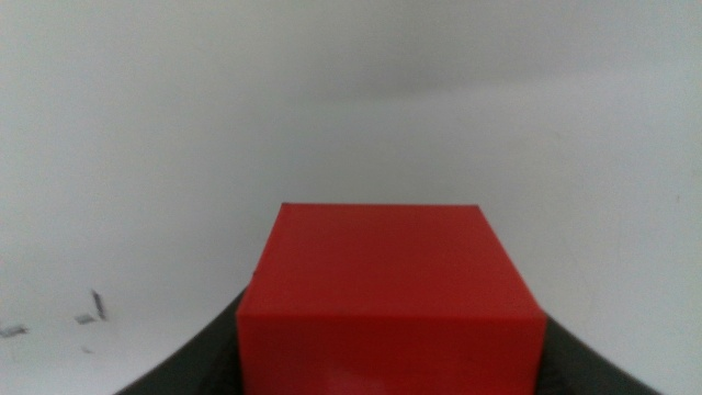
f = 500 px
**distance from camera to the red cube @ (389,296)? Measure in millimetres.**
I'd say 93 mm.

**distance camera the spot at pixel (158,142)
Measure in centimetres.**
Its depth is about 20.1 cm.

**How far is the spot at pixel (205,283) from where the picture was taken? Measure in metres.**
0.219 m, roughly.

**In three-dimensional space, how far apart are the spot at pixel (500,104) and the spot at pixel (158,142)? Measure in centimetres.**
The distance is about 13.8 cm.

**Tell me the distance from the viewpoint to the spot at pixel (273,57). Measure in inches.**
I'd say 7.5 in.

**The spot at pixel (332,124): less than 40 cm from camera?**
yes

